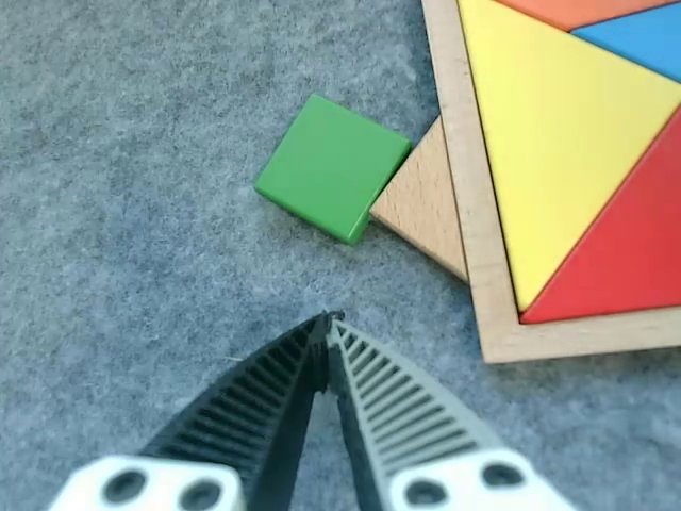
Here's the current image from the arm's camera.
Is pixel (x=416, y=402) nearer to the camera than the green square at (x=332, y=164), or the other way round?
pixel (x=416, y=402)
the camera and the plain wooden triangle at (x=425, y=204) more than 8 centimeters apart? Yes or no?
yes
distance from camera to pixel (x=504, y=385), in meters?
~0.132 meters
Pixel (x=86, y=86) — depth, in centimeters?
~19.1 centimeters
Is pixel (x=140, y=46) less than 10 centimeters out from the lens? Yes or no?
no
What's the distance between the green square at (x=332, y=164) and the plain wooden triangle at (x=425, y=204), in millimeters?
~31 millimeters
